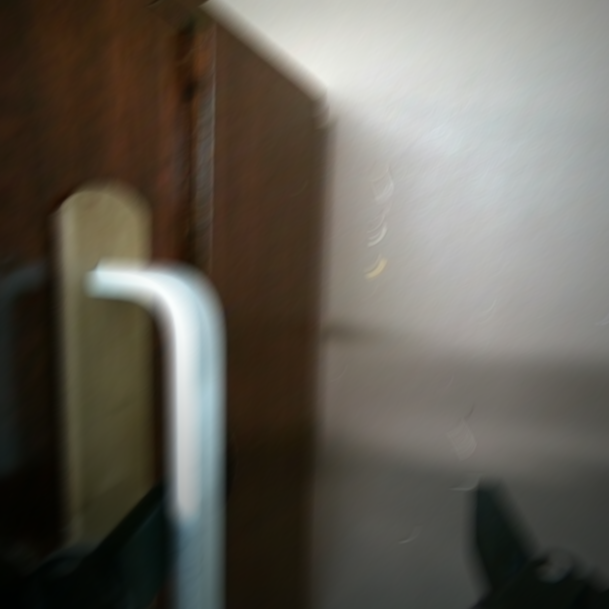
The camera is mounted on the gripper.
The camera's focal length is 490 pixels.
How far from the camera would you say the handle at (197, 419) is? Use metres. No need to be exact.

Estimated at 0.13 meters.

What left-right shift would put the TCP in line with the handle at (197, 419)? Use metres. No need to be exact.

My estimate is 0.03 meters left.

